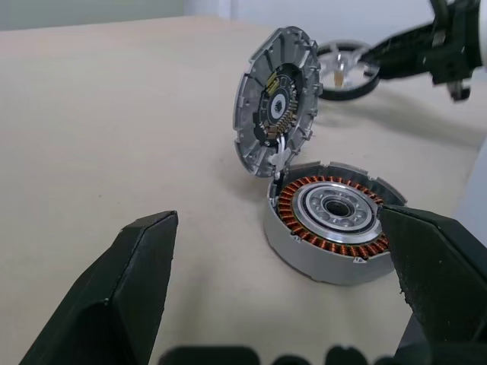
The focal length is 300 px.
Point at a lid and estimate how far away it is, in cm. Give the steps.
Pixel: (279, 89)
Endpoints: (258, 175), (296, 27)
Size in pixels = √((296 − 258)² + (175 − 27)²) = 153 px
Actual size ≈ 8.5 cm
Depth = focal length × actual size ÷ size in pixels = 300 × 8.5 ÷ 153 = 16.7 cm
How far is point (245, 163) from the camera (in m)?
0.173
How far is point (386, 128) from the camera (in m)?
0.332
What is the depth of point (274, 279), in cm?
16.8
